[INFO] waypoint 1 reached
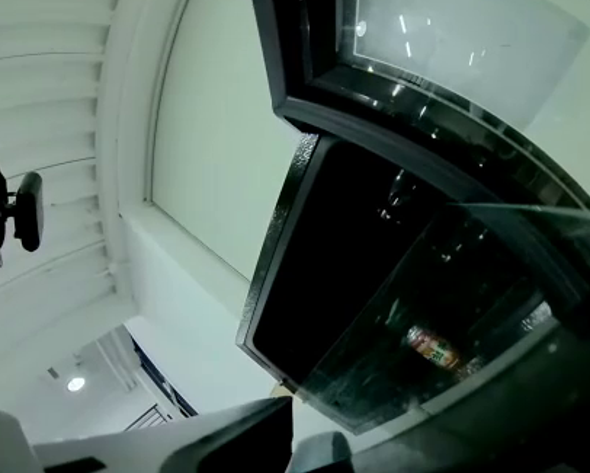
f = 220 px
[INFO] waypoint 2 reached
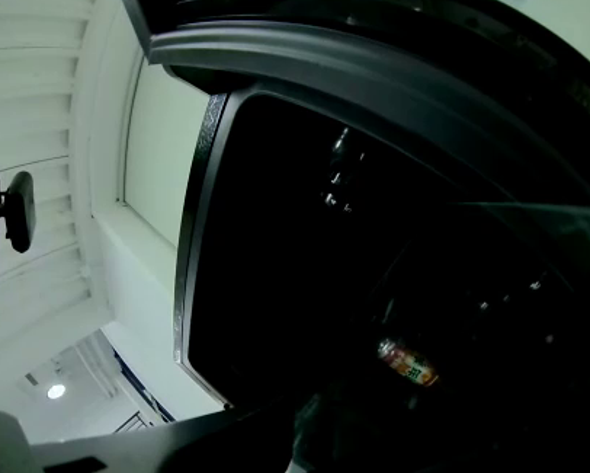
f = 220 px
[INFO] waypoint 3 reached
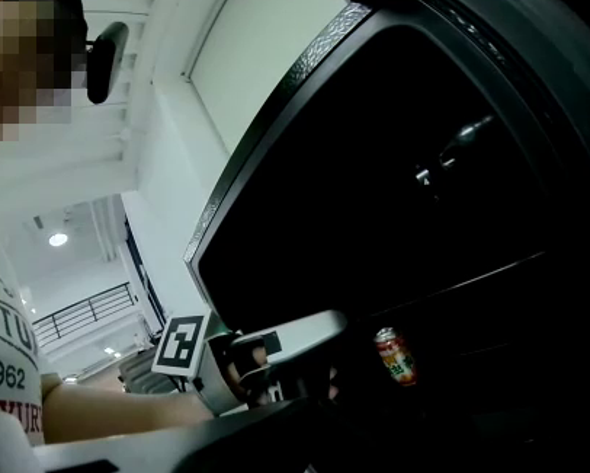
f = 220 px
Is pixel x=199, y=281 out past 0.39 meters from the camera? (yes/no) No.
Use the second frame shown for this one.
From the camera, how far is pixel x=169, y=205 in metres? 1.15 meters from the camera.
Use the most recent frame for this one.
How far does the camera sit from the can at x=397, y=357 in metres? It's about 0.29 meters away.
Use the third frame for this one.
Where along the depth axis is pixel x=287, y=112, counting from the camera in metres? Looks like 0.14 meters.
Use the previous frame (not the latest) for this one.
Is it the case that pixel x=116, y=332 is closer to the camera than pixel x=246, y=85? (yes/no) No.
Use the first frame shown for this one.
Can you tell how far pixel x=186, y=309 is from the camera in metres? 1.25 meters from the camera.
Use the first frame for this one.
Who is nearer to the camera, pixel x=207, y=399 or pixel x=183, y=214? Pixel x=183, y=214.
